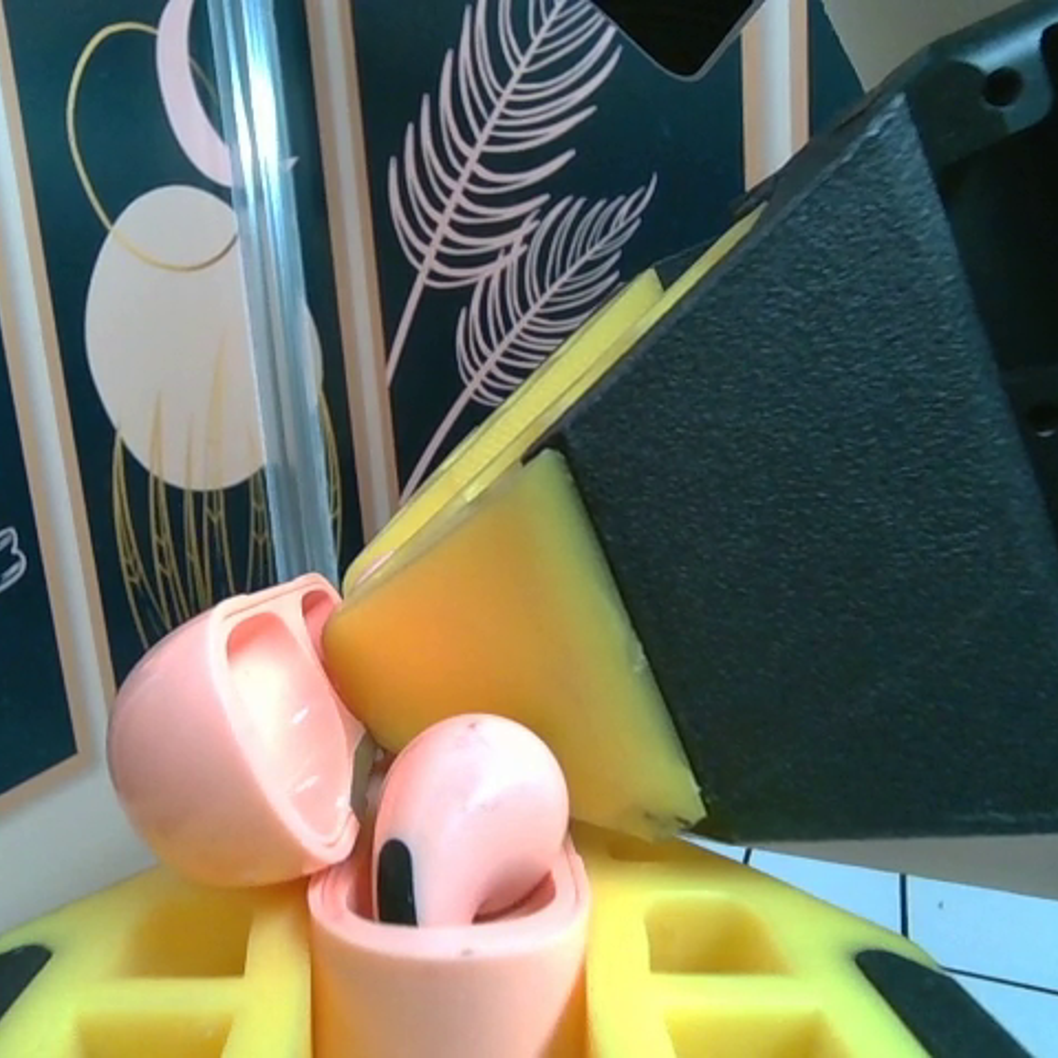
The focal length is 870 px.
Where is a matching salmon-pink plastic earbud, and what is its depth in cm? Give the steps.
Position in the image: (466, 805)
Edges: (416, 739), (525, 897)
Span in the image = sqrt((525 - 416)^2 + (897 - 739)^2) = 192 px
True span: about 1.5 cm
Depth = focal length * true span / span in the image = 870 * 1.5 / 192 = 6.8 cm
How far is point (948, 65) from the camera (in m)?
0.065
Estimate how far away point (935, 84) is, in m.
0.065
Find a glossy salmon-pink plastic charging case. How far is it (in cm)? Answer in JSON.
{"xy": [234, 761], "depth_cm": 7.0}
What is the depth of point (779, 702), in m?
0.068
